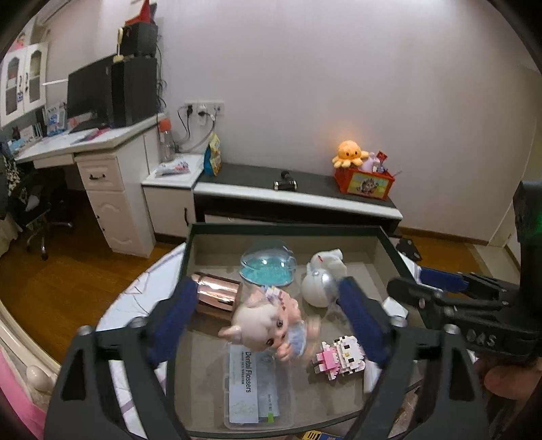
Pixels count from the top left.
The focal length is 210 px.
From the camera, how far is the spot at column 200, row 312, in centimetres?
I'd estimate 19.7 centimetres.
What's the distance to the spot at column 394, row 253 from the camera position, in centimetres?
Approximately 25.5 centimetres.
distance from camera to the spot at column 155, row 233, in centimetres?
Estimated at 115.9 centimetres.
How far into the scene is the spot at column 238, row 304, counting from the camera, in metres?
It's 0.210 metres away.
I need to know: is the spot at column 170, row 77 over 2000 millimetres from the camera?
No.
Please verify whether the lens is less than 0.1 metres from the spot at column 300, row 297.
No.
